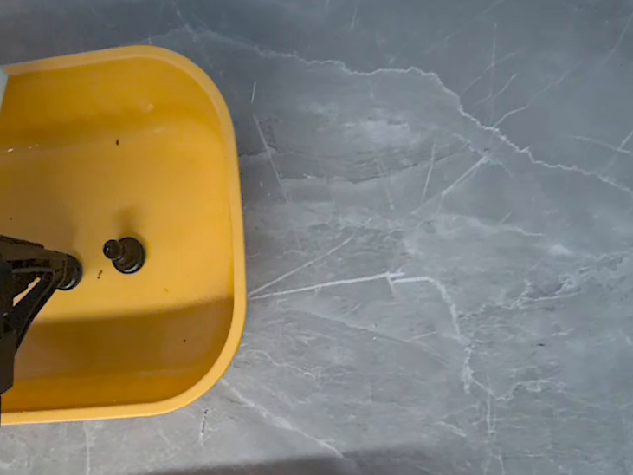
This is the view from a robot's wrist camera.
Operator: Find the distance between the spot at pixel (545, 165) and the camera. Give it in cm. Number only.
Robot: 33.2
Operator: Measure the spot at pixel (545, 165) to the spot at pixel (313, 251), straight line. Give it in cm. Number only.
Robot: 12.8
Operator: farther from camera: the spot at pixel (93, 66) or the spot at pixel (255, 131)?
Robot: spot at pixel (255, 131)
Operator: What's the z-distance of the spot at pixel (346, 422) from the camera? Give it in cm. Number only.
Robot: 31.4
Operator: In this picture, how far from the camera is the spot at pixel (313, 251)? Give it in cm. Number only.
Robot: 32.9
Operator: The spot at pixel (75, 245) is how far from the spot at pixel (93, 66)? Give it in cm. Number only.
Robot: 10.0
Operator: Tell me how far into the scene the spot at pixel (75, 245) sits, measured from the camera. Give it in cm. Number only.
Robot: 33.1
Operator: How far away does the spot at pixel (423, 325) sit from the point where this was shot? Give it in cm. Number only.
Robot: 32.1
